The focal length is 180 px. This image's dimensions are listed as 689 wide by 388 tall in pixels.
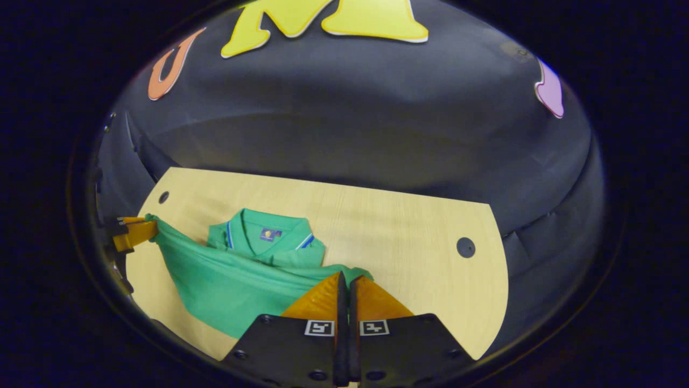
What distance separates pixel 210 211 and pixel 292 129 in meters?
0.289

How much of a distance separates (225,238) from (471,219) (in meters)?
0.557

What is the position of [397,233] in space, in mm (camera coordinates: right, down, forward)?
(102, 77, 322)

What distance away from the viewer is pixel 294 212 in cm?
34.5

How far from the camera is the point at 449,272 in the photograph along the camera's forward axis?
260 millimetres

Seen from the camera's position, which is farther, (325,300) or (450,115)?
(450,115)

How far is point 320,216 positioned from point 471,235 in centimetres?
34.8

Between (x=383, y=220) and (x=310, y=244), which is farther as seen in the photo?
(x=383, y=220)

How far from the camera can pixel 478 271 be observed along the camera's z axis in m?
0.254

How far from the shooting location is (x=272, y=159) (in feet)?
1.189

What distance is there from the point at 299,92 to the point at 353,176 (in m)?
0.230

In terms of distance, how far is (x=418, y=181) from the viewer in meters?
0.366

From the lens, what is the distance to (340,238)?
0.310 meters

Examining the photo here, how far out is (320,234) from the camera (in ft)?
1.030

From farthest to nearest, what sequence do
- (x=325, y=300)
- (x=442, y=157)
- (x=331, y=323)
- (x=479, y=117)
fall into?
(x=442, y=157) → (x=479, y=117) → (x=325, y=300) → (x=331, y=323)

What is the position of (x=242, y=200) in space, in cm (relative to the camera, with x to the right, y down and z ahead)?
(-23.8, 0.6, 35.3)

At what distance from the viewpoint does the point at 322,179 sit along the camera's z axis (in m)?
0.406

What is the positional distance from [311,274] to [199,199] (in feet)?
1.219

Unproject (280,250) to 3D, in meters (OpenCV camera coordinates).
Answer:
(-0.113, 0.102, 0.276)

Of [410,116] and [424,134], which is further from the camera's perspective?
[424,134]

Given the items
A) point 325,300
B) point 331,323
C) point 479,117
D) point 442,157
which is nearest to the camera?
point 331,323

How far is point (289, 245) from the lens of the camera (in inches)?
11.15

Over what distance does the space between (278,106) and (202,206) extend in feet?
1.077
